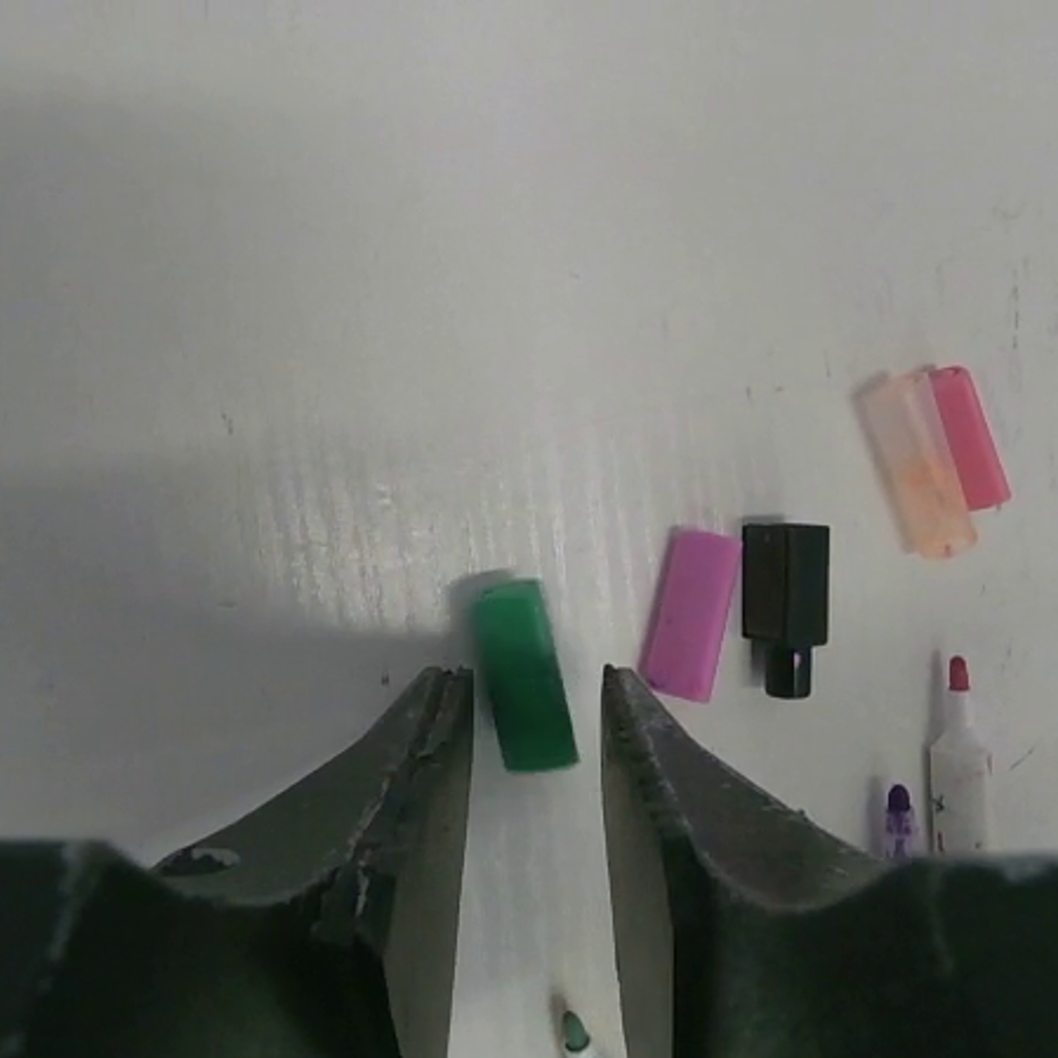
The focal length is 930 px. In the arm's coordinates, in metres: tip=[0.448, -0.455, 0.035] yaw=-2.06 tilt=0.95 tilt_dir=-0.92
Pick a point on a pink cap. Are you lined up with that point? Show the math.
Pink cap: pixel (976, 460)
Spot straight below the gripper: (536, 686)
Offset right in the picture ≈ 0.102 m
Offset up in the picture ≈ 0.040 m
Picture right, in the arm's axes = (cos(yaw), sin(yaw)) = (cos(-2.06), sin(-2.06)) = (-0.470, -0.883)
Picture up, in the arm's axes = (-sin(yaw), cos(yaw)) = (0.883, -0.470)
Move = offset right * picture right + offset up * picture up = 0.102 * (-0.470, -0.883) + 0.040 * (0.883, -0.470) = (-0.013, -0.109) m
Goal = tip + move = (0.448, -0.455) + (-0.013, -0.109) = (0.435, -0.564) m
Length of the move = sqrt((-0.013)^2 + (-0.109)^2) = 0.110 m
Lined up (within 0.02 m)? 0.110 >= 0.02, so no
